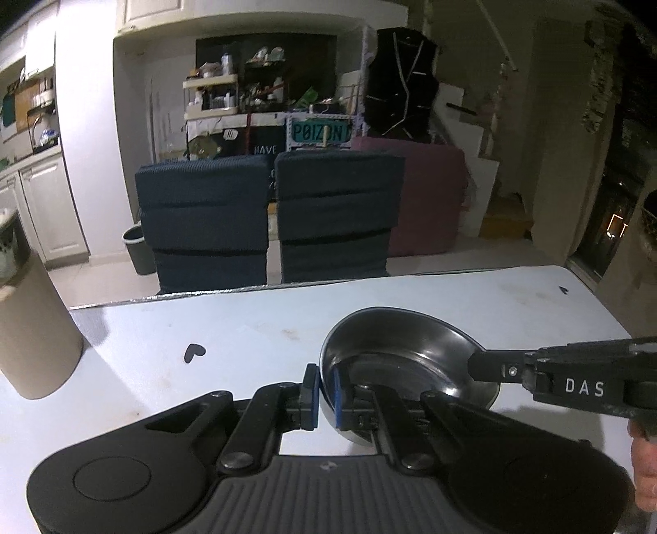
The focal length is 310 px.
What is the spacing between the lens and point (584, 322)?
434mm

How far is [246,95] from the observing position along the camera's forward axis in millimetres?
1436

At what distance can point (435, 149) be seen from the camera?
1579mm

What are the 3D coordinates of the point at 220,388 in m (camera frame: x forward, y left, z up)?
(0.312, 0.118, -0.096)

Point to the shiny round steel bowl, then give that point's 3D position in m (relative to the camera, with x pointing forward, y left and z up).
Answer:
[405, 362], at (0.221, -0.057, -0.046)

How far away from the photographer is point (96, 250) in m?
1.575

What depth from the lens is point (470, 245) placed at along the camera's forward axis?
219.5 cm

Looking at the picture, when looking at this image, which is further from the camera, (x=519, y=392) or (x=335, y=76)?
(x=335, y=76)

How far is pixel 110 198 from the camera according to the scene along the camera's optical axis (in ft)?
4.665

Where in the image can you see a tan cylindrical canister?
(35, 329)

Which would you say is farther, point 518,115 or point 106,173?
point 518,115

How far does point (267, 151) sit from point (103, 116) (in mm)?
1026

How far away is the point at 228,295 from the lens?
43.1 cm

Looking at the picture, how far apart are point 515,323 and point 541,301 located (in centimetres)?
11.6

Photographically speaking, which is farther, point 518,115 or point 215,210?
point 518,115

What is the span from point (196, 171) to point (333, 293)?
0.487 m

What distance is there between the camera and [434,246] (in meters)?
2.023

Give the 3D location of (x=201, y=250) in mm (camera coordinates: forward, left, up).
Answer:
(787, 348, 139)

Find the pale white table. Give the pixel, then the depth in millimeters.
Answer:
[263,329], 384 millimeters

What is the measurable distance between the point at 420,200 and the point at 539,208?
143.6 centimetres
